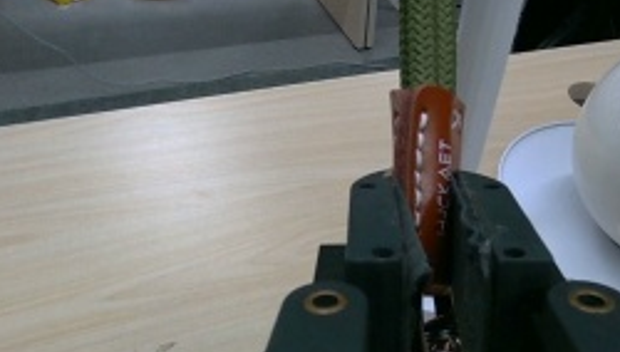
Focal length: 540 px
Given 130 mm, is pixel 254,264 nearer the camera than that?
no
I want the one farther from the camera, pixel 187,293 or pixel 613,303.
pixel 187,293
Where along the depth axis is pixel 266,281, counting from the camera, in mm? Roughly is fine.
about 285 mm
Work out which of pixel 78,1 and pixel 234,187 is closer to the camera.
pixel 234,187
